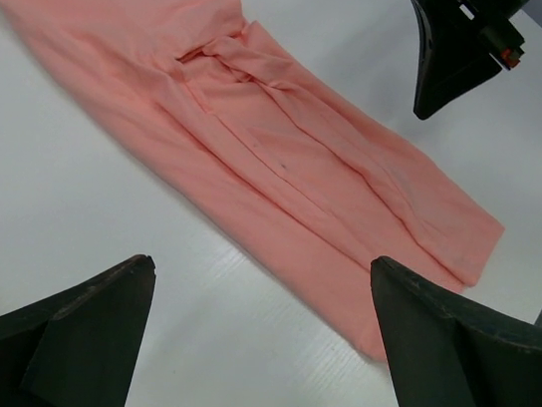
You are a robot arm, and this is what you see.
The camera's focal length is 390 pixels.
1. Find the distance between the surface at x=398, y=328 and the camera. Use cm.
Depth: 11.7 centimetres.
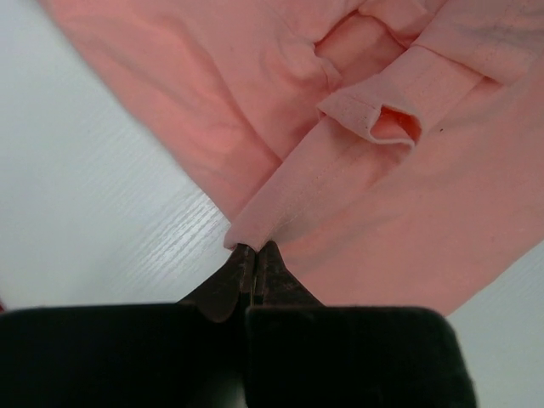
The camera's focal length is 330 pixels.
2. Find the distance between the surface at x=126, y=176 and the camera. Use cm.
Depth: 20.9 centimetres.
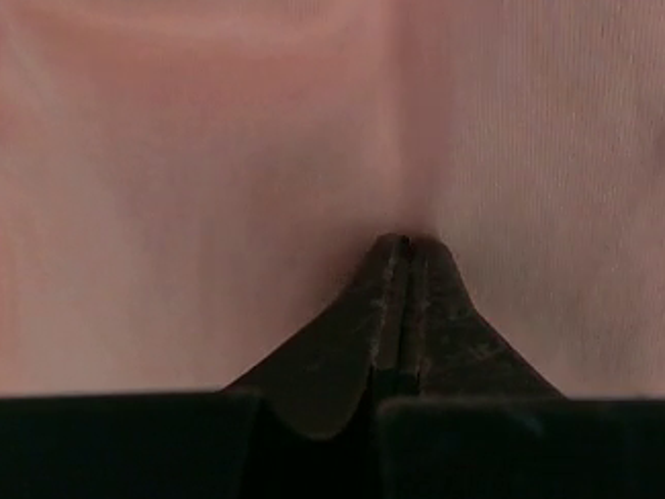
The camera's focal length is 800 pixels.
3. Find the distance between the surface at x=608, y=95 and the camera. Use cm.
Depth: 12.6 centimetres.
